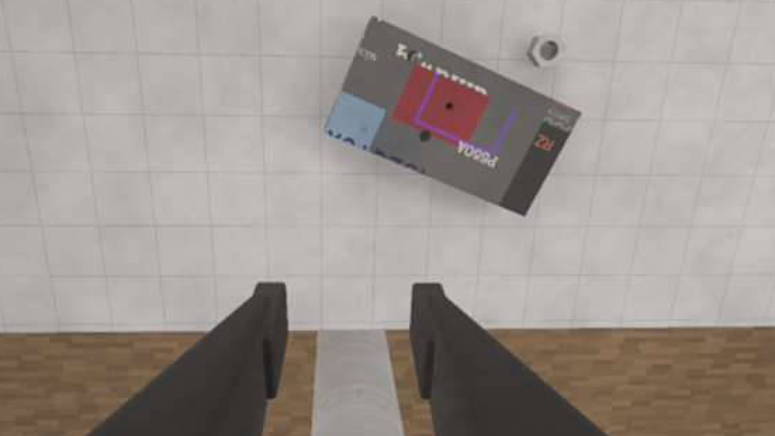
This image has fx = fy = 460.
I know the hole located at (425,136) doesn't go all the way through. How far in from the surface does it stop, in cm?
0.5

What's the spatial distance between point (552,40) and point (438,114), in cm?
8.9

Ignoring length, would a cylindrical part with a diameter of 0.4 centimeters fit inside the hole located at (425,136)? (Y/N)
Y

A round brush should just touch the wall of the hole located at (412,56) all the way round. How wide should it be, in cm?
0.7

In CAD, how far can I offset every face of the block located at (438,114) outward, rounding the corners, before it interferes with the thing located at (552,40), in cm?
1.7

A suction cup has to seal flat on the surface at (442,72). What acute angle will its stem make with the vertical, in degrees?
0

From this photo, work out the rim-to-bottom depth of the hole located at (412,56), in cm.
0.4

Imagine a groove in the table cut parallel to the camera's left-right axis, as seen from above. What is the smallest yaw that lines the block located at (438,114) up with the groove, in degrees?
25

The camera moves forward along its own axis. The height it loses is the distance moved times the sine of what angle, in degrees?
69

